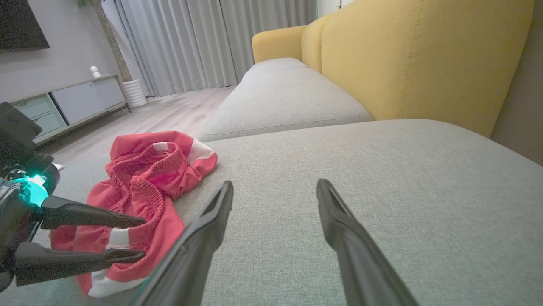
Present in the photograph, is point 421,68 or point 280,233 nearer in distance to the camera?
point 280,233

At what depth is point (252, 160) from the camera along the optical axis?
1.121 feet

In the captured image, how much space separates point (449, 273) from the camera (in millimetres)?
162

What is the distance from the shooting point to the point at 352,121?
62.1 cm

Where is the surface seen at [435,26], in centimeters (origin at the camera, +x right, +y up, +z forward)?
(36.6, 32.1, 45.0)

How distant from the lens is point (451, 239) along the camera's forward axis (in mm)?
186

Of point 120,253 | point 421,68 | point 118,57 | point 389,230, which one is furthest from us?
point 118,57

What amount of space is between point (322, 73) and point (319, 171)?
1.384 m

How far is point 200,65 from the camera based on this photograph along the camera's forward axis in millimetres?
3480

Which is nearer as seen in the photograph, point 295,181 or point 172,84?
point 295,181

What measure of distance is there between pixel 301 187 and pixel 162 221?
16.4 cm

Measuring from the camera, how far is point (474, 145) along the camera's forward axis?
0.324 metres

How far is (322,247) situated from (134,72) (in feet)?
13.817

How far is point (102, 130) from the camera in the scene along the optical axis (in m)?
2.206

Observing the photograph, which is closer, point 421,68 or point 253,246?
point 253,246

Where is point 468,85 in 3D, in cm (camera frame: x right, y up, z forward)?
(48.7, 21.1, 49.9)

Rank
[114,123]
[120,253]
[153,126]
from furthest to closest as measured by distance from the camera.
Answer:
[114,123] > [153,126] > [120,253]

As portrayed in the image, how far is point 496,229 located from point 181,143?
38.2cm

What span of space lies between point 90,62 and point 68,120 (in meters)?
1.118

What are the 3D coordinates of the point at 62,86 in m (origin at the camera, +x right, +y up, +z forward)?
(-1.962, 0.778, 1.861)

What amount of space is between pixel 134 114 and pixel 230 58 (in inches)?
68.23

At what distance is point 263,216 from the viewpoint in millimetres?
234

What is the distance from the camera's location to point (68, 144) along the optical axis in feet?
6.449
